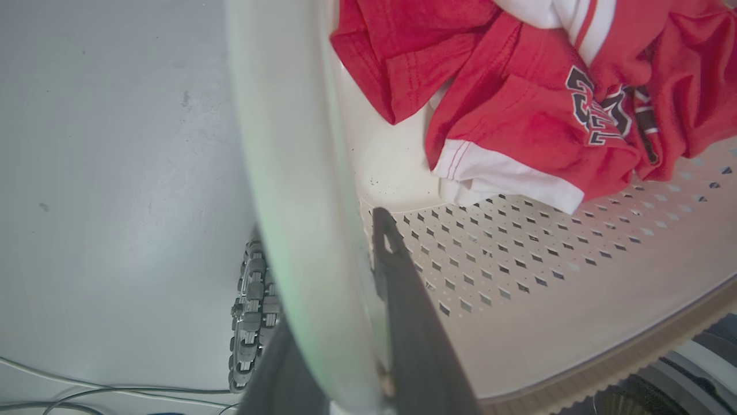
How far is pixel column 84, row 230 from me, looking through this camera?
37.9 cm
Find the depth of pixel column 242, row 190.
41.0 cm
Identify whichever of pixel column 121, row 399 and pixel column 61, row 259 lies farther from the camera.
pixel column 121, row 399
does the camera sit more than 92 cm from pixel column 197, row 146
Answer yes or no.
no
